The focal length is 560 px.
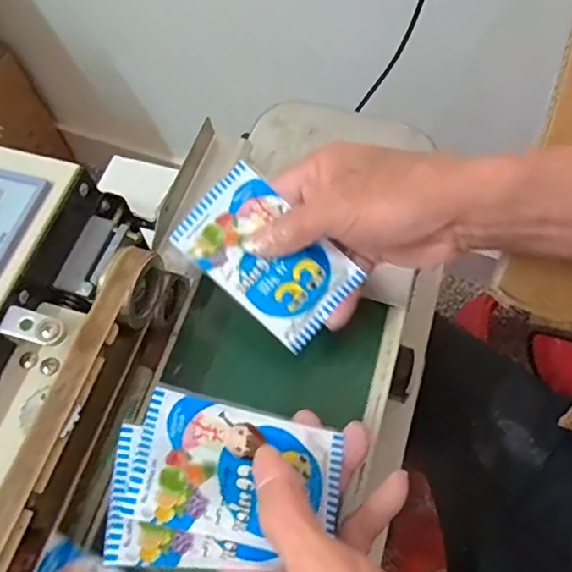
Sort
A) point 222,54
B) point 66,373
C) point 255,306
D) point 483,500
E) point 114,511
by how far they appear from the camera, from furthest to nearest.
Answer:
point 222,54
point 483,500
point 255,306
point 66,373
point 114,511

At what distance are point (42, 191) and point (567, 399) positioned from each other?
546mm

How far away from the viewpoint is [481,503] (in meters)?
0.530

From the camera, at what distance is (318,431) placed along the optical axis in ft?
0.982

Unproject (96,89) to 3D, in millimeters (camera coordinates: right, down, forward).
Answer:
(-428, -445, 1259)

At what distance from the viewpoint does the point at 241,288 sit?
33.6 cm

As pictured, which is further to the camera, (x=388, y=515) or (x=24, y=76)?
(x=24, y=76)

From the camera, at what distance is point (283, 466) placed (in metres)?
0.262

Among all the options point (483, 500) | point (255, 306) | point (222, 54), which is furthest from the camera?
point (222, 54)

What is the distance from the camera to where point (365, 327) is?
0.400 meters

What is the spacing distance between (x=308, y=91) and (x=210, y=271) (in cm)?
92.6

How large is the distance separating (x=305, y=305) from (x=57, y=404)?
0.484 ft

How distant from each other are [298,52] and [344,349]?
0.876 m

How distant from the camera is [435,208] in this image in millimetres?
281

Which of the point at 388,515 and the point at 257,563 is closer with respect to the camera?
the point at 257,563

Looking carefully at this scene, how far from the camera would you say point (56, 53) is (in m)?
1.196

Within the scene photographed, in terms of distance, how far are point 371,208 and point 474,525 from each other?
0.382 metres

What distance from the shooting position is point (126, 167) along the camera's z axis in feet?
2.215

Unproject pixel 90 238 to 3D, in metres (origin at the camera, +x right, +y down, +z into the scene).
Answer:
(-0.122, -0.030, 0.348)

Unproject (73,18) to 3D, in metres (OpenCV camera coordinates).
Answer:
(-0.425, -0.535, 1.111)

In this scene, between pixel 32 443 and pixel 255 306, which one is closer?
pixel 32 443

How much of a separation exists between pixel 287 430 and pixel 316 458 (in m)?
0.021

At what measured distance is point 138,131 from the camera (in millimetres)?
1356
